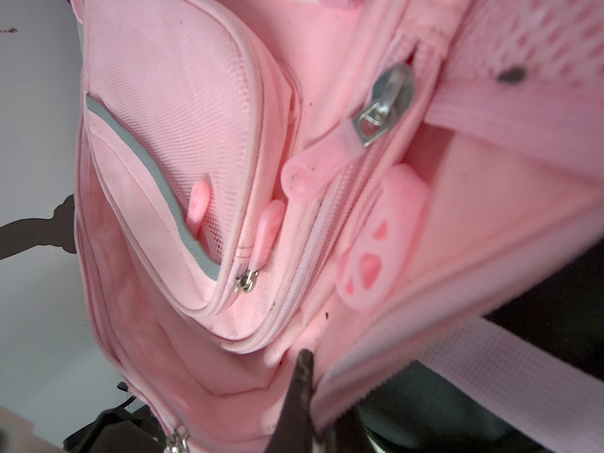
Prompt: Give me the range from the camera to the surface at column 278, row 53. I need it in cm.
Response: 9.4 cm

Prompt: The surface at column 356, row 160 closer than 10 cm to the lens? Return a boolean.
Response: True

Prompt: How far is the surface at column 321, row 225 from me, looking through this camera? I need it in cm.
Response: 8.9 cm

Prompt: When you look at this photo, can you tell me which of the two, the surface at column 288, row 398 or the surface at column 314, row 299, is positioned farther away from the camera that took it?
Response: The surface at column 314, row 299

Prompt: distance camera the surface at column 194, row 56
I need it in cm.
Response: 10.6 cm

Prompt: What's the distance from my viewpoint to the surface at column 205, row 138? I need it in cm.
Response: 11.6 cm

